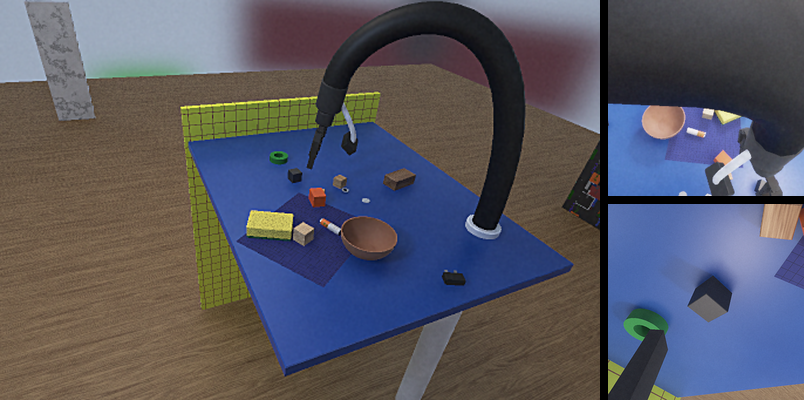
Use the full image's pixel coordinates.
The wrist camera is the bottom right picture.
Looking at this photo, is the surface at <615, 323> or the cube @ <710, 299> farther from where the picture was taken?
the surface at <615, 323>
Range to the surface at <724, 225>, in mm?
167 mm
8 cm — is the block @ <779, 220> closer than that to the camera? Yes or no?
no
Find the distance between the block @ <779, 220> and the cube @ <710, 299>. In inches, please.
3.8 in
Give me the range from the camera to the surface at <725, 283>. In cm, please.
21.3 cm
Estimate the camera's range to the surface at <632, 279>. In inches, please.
9.8 in
